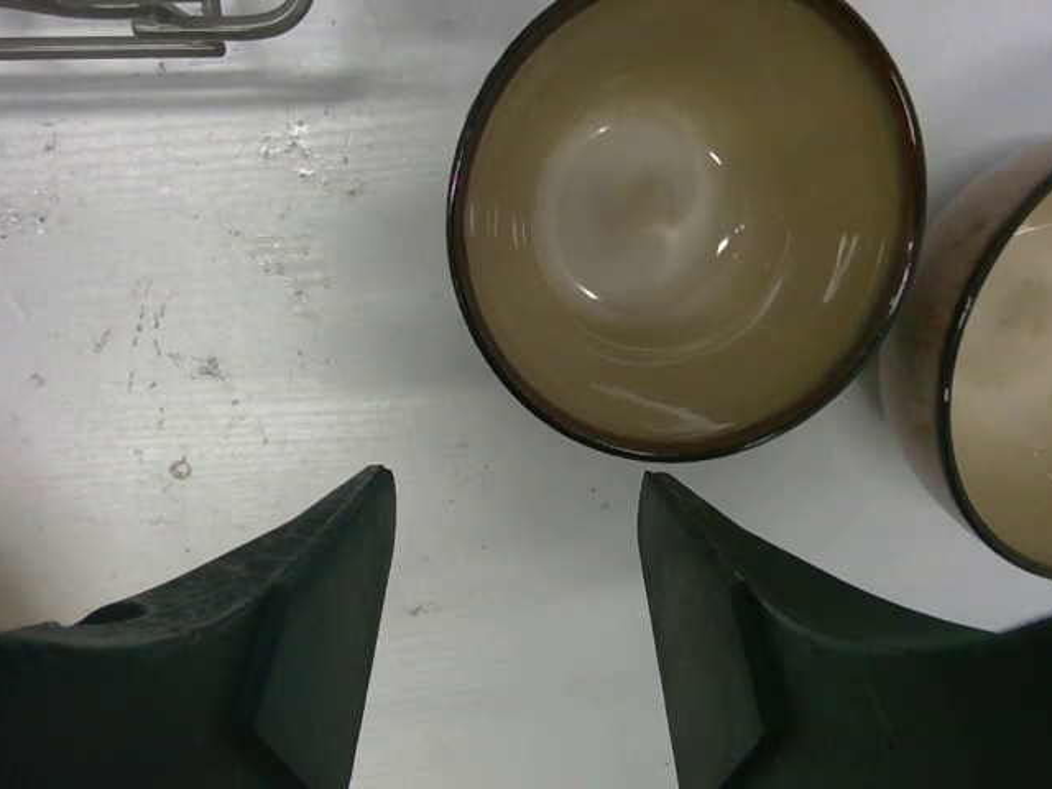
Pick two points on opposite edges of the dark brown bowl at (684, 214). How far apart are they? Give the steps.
Real size ~ 11.2 cm
Edge pixels: (447, 230), (921, 230)
Size in the image = 921 - 447 = 474 px
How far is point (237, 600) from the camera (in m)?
0.078
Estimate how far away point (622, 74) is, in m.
0.177
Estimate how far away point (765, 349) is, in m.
0.193
